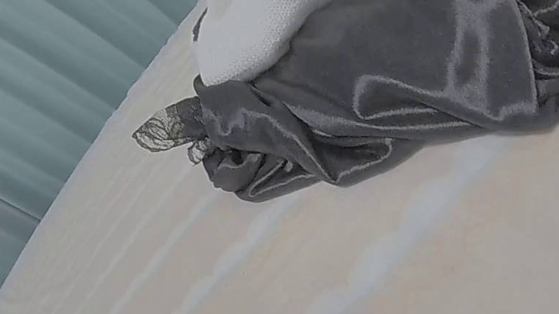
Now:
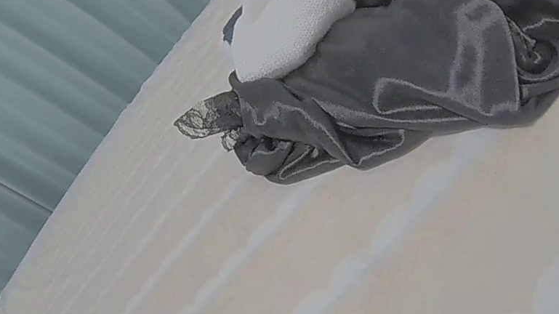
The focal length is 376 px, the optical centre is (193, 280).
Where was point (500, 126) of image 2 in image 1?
[512, 133]
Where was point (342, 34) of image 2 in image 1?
[318, 26]
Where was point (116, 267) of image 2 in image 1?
[89, 287]
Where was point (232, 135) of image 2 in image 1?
[199, 146]
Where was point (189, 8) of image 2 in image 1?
[176, 11]
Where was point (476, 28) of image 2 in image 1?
[478, 11]
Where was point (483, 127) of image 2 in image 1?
[491, 134]
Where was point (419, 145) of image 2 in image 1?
[410, 157]
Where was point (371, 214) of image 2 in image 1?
[351, 242]
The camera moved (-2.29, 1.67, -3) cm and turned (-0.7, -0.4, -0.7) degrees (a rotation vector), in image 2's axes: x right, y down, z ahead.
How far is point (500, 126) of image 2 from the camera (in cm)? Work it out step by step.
Same point in image 1: (512, 133)
Lens distortion: too large to triangulate
Depth by eye ≈ 13.5 cm
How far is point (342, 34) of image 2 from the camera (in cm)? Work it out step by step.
Same point in image 1: (318, 26)
Lens distortion: too large to triangulate
Depth by eye ≈ 19.4 cm
